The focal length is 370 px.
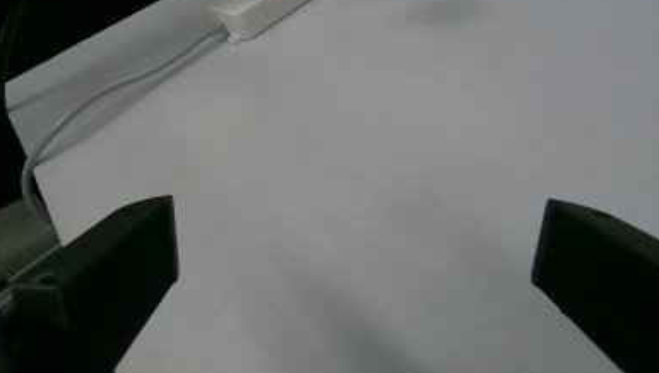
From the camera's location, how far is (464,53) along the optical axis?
10.42 inches

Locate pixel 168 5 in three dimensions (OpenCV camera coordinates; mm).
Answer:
(-215, -242, 482)

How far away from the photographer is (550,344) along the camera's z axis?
143 millimetres

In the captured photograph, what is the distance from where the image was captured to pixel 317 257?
19.2 cm

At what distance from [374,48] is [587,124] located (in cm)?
16.2

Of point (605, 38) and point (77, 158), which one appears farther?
point (77, 158)

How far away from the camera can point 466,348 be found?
150 mm

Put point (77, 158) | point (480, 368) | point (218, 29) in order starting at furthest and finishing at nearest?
point (218, 29)
point (77, 158)
point (480, 368)

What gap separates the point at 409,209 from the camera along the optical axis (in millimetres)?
196

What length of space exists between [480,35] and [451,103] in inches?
3.02

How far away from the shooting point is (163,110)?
0.323m

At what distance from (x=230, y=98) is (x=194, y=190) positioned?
98 millimetres

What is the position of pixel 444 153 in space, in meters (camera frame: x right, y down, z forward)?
(0.065, -0.019, 0.214)

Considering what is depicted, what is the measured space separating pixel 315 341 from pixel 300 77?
0.678 feet

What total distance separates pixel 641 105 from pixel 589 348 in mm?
136

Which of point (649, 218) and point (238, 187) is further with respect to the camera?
point (238, 187)

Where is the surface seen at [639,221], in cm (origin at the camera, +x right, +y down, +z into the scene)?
(13.2, 1.5, 16.3)

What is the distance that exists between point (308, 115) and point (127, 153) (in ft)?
0.503

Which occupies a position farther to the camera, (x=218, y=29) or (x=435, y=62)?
(x=218, y=29)

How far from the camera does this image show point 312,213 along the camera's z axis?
211mm

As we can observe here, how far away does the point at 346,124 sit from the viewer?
251 mm

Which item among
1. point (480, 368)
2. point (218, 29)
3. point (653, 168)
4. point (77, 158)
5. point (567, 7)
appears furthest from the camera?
point (218, 29)

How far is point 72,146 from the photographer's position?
320 mm
